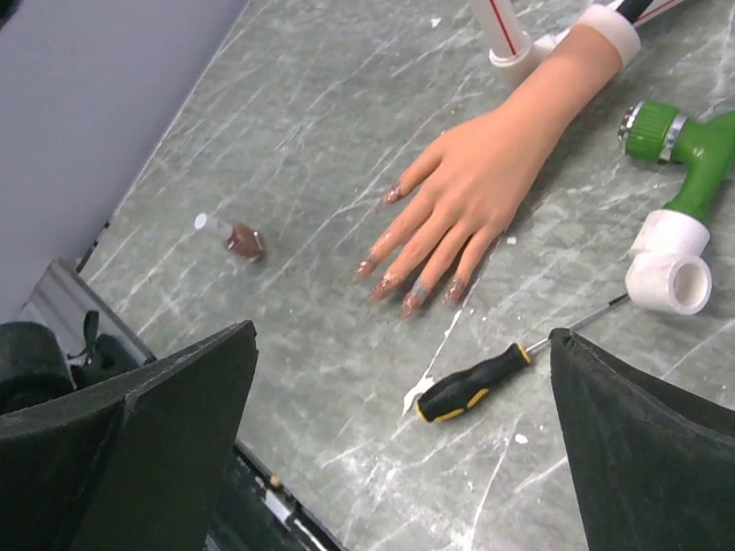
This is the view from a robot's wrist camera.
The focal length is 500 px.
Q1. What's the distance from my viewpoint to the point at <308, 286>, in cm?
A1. around 46.2 centimetres

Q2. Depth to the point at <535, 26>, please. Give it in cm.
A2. around 42.1 centimetres

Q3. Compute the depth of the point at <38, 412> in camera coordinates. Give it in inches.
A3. around 3.5 inches

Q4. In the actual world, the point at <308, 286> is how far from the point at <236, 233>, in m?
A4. around 0.089 metres

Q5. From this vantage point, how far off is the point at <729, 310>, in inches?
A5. around 10.9 inches

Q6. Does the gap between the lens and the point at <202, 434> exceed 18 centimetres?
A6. no

